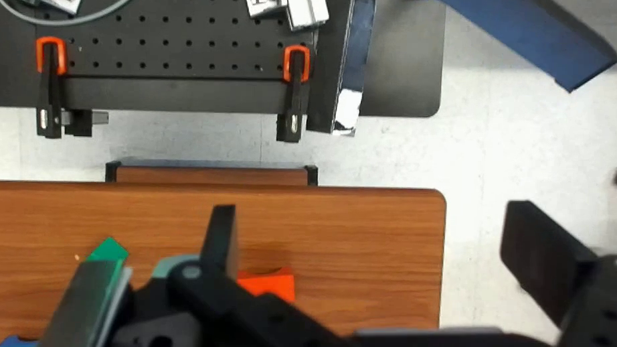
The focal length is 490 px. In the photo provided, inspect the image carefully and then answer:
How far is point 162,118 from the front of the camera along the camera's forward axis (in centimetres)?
125.0

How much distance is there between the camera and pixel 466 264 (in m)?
1.381

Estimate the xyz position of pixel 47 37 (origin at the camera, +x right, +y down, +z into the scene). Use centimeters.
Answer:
(-28.9, -15.1, 53.2)

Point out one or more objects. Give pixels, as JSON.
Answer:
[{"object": "orange block", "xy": [273, 285]}]

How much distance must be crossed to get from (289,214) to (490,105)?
3.180 feet

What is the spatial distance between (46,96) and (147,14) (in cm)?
14.3

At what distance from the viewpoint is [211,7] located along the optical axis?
1.821 feet

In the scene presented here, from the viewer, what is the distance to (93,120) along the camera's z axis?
2.261ft

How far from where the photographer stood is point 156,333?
0.111 meters

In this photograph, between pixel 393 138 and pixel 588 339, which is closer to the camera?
pixel 588 339

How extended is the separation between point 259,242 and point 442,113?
0.914 metres

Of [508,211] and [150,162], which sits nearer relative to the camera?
[508,211]

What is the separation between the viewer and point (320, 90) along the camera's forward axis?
56.0 centimetres

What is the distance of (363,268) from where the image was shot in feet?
1.809

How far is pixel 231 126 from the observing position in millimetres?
1270

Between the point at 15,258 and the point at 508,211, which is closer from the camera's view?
the point at 508,211

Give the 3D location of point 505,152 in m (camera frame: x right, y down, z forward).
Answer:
(0.532, -0.057, 1.352)

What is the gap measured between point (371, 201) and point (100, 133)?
92.8 cm
